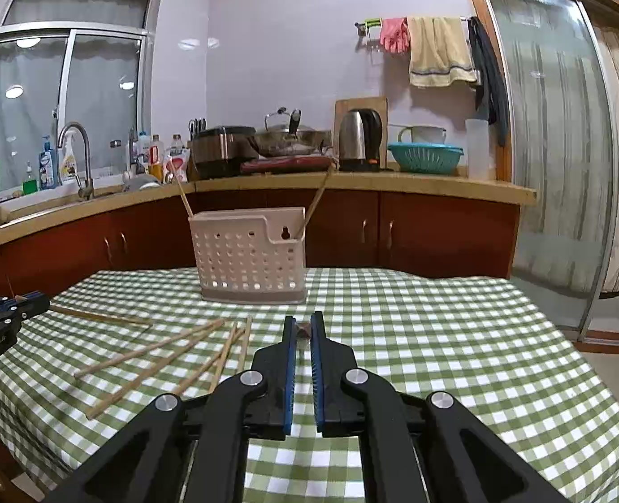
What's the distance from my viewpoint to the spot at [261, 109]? about 1426 mm
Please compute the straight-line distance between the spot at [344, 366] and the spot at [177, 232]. about 1042 mm
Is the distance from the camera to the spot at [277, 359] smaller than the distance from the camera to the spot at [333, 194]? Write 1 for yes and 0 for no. 1
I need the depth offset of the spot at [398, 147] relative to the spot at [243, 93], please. about -546 mm
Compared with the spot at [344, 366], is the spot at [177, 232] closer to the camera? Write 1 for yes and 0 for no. 0
